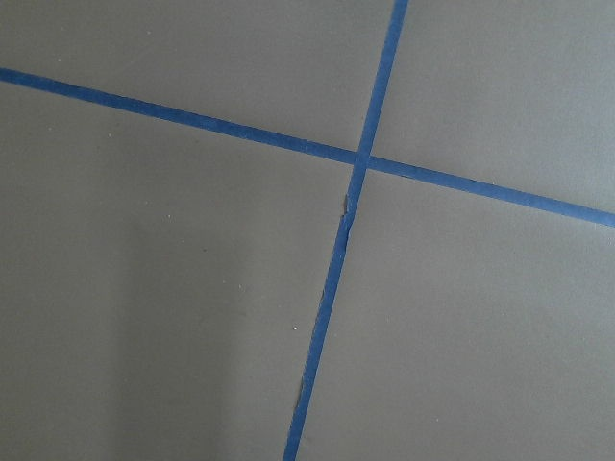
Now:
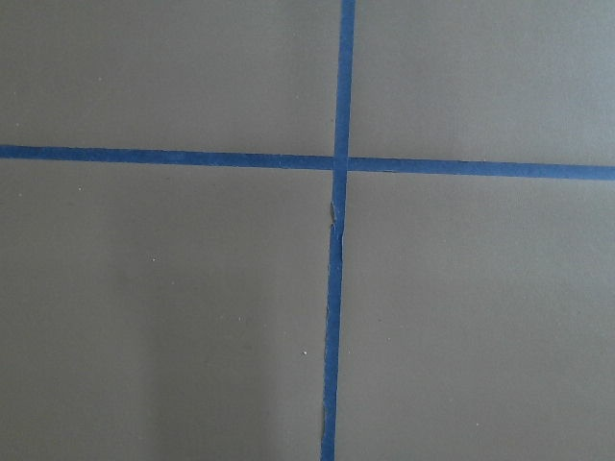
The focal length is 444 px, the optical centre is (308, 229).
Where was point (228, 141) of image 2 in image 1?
[261, 118]
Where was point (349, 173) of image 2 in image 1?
[368, 170]
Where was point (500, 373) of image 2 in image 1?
[467, 378]
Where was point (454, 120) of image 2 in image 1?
[473, 141]
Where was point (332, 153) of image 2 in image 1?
[355, 148]
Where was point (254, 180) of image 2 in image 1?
[278, 159]
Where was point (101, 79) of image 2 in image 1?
[150, 33]
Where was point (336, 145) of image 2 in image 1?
[361, 142]
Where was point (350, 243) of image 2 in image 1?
[356, 235]
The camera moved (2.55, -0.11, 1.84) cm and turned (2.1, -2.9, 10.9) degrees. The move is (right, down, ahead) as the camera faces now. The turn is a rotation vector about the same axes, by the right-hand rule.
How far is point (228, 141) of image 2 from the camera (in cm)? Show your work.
In image 1: (261, 118)
Lens distortion: small
Without the rotation = (261, 118) rotated by (-2.1, 2.9, -10.9) degrees = (265, 144)
Disparity in x = 265 - 228 = 37 px
Pixels from centre = 265 - 308 = -43 px
Depth = (focal length · move right - pixels from centre · move ahead) / disparity = (444 · 2.55 - (-43) · 1.84) / 37 = (1132.2 - (-79.12)) / 37 = 1211.32 / 37 = 32.7 cm
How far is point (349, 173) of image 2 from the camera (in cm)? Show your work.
In image 1: (368, 170)
Lens distortion: small
Without the rotation = (368, 170) rotated by (-2.1, 2.9, -10.9) degrees = (380, 174)
Disparity in x = 380 - 349 = 31 px
Pixels from centre = 380 - 308 = 72 px
Depth = (focal length · move right - pixels from centre · move ahead) / disparity = (444 · 2.55 - 72 · 1.84) / 31 = (1132.2 - 132.48) / 31 = 999.72 / 31 = 32.2 cm
